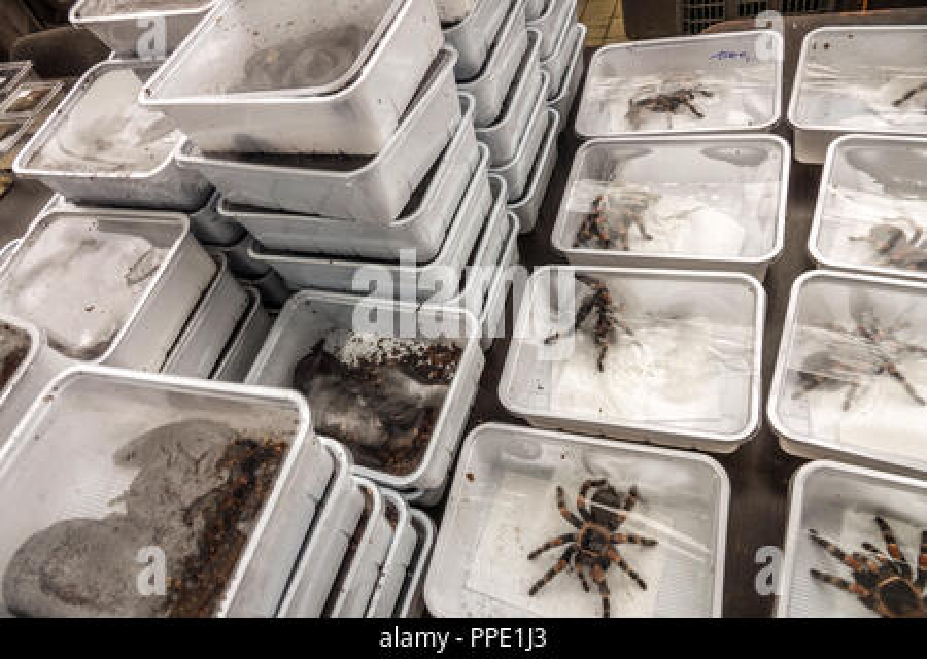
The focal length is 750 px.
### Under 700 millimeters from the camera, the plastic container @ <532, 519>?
yes

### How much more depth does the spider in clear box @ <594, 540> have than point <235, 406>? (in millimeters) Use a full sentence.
The offset in depth of the spider in clear box @ <594, 540> relative to point <235, 406> is 88 millimeters.

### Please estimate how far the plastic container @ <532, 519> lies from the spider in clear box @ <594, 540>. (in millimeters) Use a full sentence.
From the plastic container @ <532, 519> to the spider in clear box @ <594, 540> it is 45 millimeters.

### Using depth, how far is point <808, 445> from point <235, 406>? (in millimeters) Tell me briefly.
Point <808, 445> and point <235, 406> sit about 321 millimeters from each other.

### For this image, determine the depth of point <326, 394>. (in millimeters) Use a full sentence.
Relative to the camera, point <326, 394> sits at a depth of 531 millimeters.

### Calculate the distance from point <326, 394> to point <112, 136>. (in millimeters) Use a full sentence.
The real-world distance between point <326, 394> and point <112, 136> is approximately 226 millimeters.

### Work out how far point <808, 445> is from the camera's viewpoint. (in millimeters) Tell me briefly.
Along the camera's viewing axis, point <808, 445> is 437 millimeters out.

